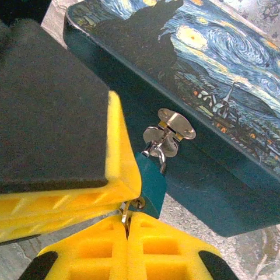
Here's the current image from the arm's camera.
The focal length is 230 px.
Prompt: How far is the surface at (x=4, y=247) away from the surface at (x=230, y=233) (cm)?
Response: roughly 13.6 cm

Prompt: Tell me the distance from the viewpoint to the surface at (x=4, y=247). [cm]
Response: roughly 11.2 cm

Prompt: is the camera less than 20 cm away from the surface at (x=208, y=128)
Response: yes

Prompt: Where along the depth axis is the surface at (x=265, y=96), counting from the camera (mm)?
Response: roughly 133 mm

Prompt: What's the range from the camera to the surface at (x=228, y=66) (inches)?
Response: roughly 5.4 in

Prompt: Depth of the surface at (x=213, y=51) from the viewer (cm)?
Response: roughly 14.0 cm

